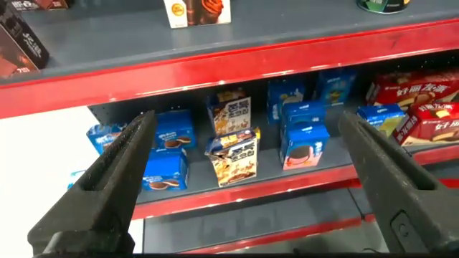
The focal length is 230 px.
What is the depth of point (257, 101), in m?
0.761
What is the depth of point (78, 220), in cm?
6.8
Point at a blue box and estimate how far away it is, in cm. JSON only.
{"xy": [166, 168], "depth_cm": 55.8}
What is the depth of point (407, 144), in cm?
65.4
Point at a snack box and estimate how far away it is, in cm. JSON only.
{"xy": [429, 125], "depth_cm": 59.4}
